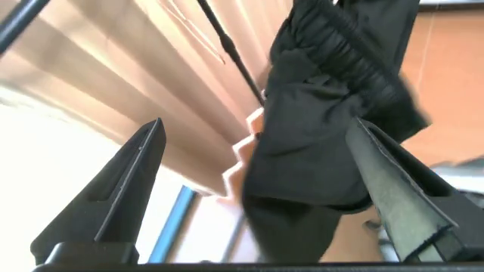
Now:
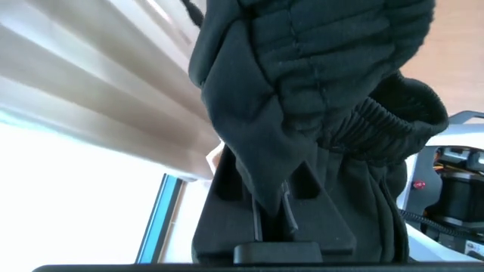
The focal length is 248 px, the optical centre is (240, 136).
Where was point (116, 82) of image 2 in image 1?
[152, 95]
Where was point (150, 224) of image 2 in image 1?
[161, 232]
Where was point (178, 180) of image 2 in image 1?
[193, 193]
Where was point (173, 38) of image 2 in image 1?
[207, 62]
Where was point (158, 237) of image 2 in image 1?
[167, 247]
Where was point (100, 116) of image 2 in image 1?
[134, 124]
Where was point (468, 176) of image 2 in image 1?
out of view
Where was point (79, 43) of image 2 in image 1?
[128, 59]
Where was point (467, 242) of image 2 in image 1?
out of view
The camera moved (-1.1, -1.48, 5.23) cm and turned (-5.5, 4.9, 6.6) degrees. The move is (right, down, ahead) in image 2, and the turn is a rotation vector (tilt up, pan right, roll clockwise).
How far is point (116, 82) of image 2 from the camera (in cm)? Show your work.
In image 1: (152, 95)
Lens distortion: small
Corrected for the turn = (152, 95) rotated by (5.5, -4.9, -6.6) degrees = (120, 80)
Parallax in x = 120 − 116 = 4 px, too small to triangulate
Depth by eye ≈ 79.1 cm
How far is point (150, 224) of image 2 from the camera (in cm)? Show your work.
In image 1: (161, 232)
Lens distortion: small
Corrected for the turn = (161, 232) rotated by (5.5, -4.9, -6.6) degrees = (150, 217)
Parallax in y = 217 − 224 = -7 px, too small to triangulate
Depth by eye ≈ 140.4 cm
